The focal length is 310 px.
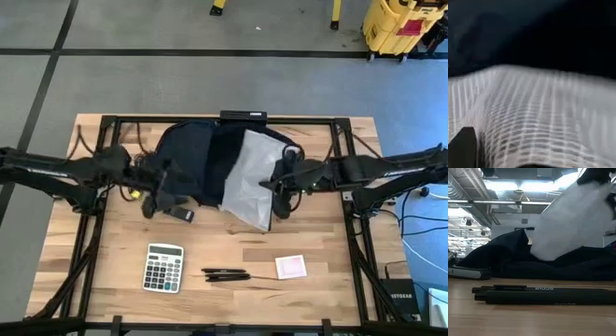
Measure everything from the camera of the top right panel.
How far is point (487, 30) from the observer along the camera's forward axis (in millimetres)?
323

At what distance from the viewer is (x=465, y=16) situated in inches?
13.60

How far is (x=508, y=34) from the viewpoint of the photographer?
0.31 m

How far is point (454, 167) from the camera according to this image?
71 mm

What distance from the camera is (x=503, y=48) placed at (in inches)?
12.44
